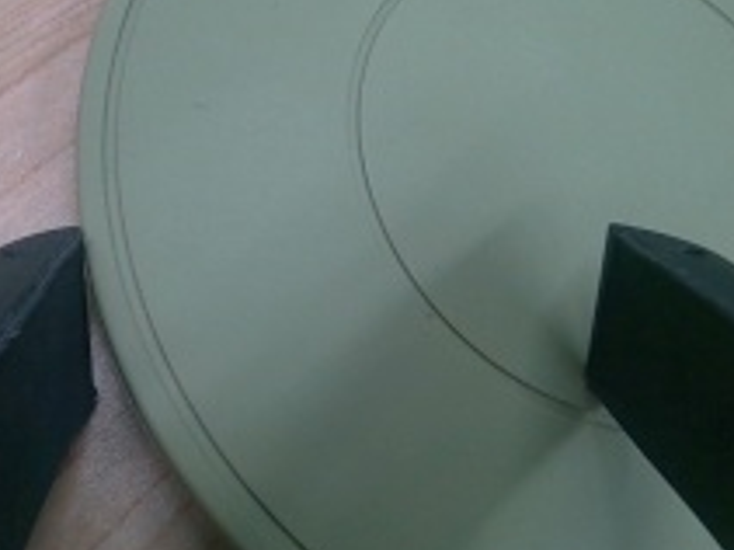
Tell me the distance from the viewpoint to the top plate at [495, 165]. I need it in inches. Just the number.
4.1
